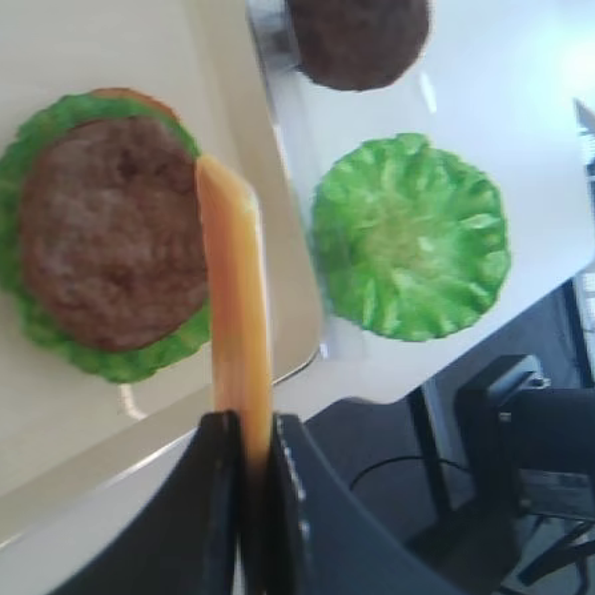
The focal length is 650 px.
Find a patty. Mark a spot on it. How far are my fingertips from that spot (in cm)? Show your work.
Where the fingertips would meet: pixel (251, 442), depth ≈ 12.1 cm
Patty: pixel (109, 220), depth ≈ 24.6 cm
Forward = object depth − fingertip depth = 24.6 − 12.1 = 12.5 cm
Right of the fingertips ≈ -5.3 cm
Down from the fingertips ≈ -5.5 cm
Total distance = √(forward² + right² + down²) = √(12.5² + (-5.3)² + (-5.5)²) = 14.6 cm
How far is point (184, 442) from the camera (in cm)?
28.6
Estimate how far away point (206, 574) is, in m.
0.069
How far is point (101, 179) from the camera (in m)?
0.245
